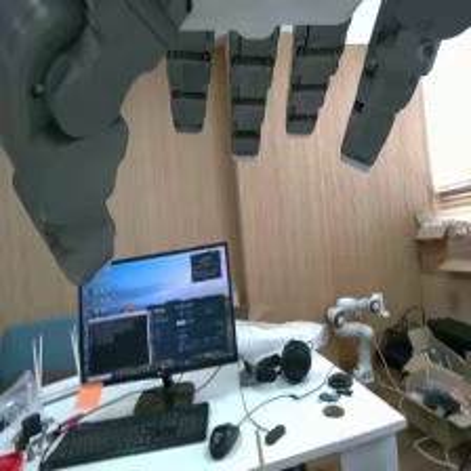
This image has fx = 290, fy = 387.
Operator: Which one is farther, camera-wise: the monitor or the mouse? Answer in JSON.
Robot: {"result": "monitor"}
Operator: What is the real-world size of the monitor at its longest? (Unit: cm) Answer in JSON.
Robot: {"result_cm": 52.8}
